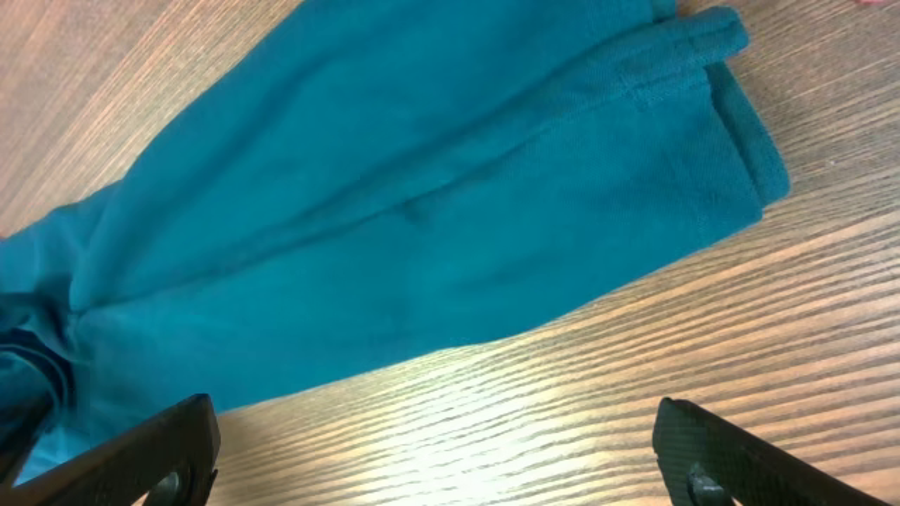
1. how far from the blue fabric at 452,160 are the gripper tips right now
Around 15.6 cm.
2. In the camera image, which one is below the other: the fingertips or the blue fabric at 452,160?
The fingertips.
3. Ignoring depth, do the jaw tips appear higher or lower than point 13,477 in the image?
Higher.
